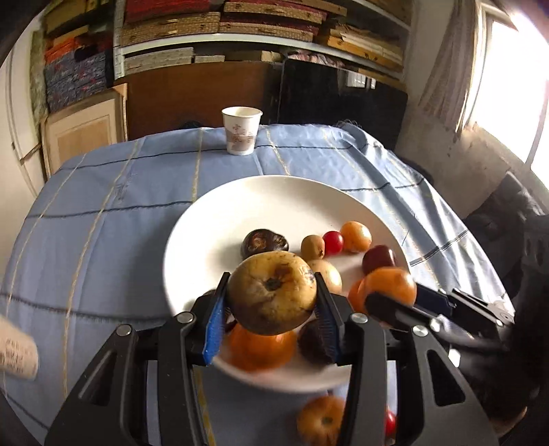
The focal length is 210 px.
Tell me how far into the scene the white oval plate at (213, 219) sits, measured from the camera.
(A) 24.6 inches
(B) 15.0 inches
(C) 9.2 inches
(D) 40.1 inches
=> C
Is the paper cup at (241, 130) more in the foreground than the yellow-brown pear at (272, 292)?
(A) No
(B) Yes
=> A
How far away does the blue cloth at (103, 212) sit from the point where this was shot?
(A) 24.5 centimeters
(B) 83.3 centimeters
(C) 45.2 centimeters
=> A
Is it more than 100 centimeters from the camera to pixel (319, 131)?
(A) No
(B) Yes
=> A
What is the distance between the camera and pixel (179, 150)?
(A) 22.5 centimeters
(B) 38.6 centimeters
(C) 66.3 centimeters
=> B
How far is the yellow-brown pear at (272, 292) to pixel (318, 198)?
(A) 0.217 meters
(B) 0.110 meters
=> A
